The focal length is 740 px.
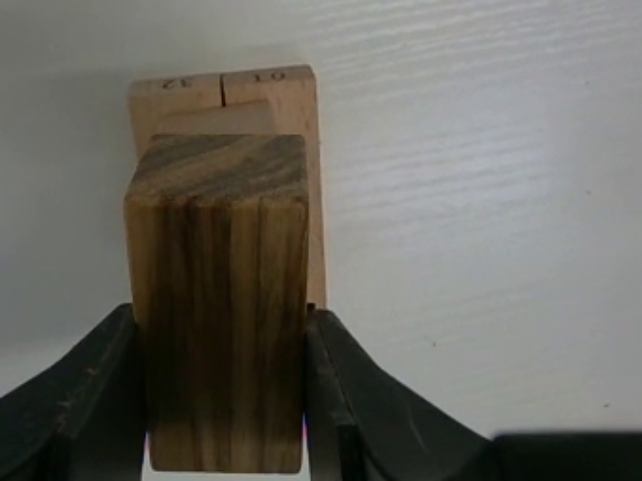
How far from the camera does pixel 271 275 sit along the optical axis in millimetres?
121

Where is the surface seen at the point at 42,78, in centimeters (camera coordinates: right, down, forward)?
(-7.6, -4.4, 19.5)

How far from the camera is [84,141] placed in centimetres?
20.5

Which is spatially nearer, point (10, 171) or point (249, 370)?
point (249, 370)

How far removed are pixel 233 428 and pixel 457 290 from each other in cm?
12.9

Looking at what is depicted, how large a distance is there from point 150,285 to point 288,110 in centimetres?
8.9

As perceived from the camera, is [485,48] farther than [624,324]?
No

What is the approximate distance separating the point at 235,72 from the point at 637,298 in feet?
0.514

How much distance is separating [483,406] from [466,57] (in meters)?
0.129

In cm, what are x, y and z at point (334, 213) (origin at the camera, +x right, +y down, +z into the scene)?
(0.4, -0.8, 22.8)

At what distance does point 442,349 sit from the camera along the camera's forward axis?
0.259 meters

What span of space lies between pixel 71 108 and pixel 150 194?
9.8 cm

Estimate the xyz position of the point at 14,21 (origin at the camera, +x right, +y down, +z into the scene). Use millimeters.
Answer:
(-81, -58, 187)

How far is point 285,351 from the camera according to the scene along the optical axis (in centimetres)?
12.8

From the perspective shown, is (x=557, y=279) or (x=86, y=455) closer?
(x=86, y=455)

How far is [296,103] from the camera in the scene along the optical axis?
0.198 meters

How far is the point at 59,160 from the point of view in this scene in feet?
0.679

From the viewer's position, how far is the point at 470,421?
276mm

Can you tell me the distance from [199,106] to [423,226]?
0.268 ft

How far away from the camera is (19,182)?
8.21 inches

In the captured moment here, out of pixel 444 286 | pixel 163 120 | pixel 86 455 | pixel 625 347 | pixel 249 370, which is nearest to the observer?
pixel 86 455

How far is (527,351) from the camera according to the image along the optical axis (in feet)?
0.867

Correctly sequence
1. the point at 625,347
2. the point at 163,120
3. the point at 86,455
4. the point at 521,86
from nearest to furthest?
the point at 86,455
the point at 163,120
the point at 521,86
the point at 625,347
